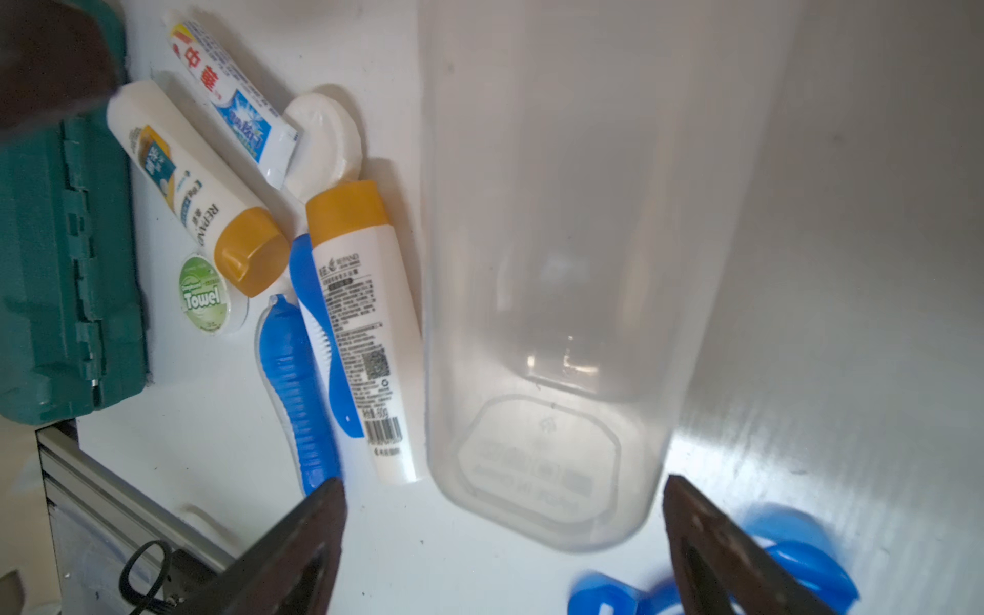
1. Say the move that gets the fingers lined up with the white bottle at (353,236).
0.060 metres to the left; 0.048 metres up.
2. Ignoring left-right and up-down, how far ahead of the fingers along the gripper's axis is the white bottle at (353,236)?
0.073 metres.
